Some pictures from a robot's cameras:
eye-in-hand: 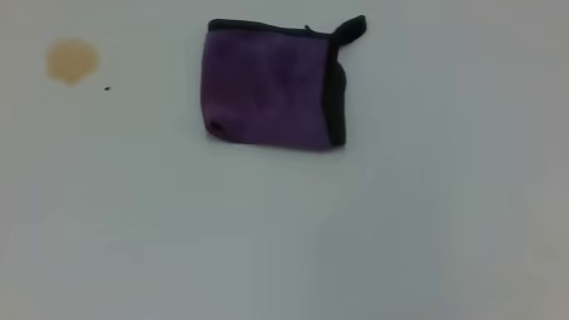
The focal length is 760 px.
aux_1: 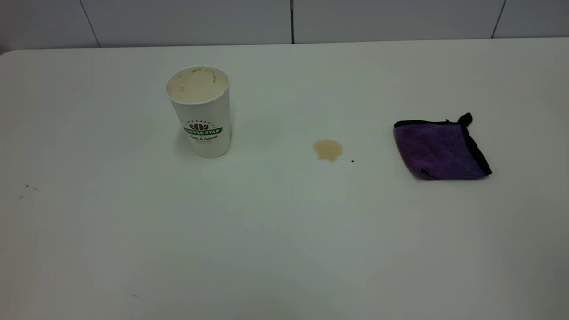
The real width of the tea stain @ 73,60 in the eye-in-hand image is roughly 4.3 cm.
